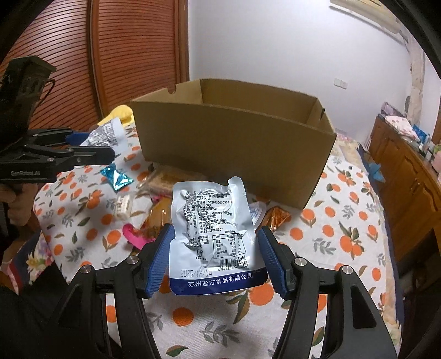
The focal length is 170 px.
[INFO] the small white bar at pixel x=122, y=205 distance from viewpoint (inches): 8.4
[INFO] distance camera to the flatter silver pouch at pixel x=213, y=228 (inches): 4.4
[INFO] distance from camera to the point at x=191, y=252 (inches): 4.1
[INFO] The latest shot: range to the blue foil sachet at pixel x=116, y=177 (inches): 10.4
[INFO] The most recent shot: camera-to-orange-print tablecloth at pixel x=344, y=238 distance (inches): 7.2
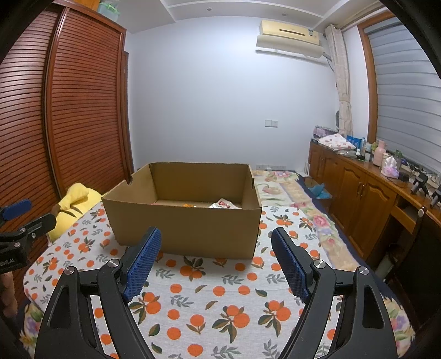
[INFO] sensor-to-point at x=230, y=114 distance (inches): 79.6
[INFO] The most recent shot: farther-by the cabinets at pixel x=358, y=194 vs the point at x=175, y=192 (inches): 21.4
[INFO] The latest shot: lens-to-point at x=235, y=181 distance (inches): 19.5
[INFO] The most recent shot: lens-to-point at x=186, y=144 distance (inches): 86.9
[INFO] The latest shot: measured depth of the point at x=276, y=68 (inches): 68.0
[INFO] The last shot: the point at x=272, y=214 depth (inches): 17.9
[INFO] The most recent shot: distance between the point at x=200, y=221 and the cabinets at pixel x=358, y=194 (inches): 58.1
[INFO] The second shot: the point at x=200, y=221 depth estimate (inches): 10.9
